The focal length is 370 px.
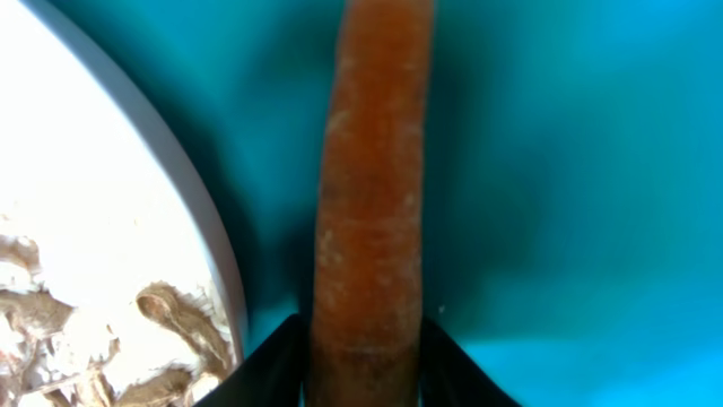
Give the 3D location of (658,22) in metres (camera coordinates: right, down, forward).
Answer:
(0.053, -0.033, 0.065)

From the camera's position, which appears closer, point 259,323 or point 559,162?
point 559,162

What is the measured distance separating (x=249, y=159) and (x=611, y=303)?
9.2 cm

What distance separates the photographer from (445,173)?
8.0cm

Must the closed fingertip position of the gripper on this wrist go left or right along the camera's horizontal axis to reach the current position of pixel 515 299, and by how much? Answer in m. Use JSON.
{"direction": "right", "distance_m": 0.038}

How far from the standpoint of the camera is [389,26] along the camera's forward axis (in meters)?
0.063

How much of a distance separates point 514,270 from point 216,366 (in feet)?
0.267

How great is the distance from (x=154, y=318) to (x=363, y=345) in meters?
0.059

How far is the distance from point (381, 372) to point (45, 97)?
0.086m

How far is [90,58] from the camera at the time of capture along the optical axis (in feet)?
0.237

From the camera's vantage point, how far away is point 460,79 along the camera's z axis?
0.073m

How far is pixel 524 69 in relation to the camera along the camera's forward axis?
0.070 meters

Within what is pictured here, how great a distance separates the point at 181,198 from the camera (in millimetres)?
78

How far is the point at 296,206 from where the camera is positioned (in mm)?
87

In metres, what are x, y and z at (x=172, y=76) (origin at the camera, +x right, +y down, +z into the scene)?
(-0.042, -0.028, 0.079)

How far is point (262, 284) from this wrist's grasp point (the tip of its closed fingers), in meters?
0.029

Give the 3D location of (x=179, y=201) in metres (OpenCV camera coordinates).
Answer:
(-0.039, -0.001, 0.078)

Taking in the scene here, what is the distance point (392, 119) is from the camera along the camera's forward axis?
6.6 centimetres

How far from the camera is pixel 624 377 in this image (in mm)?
94

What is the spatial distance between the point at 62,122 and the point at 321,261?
0.199ft

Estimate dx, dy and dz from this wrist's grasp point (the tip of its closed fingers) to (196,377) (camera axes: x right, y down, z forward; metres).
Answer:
(-0.046, 0.014, 0.006)

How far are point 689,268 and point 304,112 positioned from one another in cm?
9.2

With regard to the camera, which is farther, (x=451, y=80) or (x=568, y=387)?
(x=568, y=387)
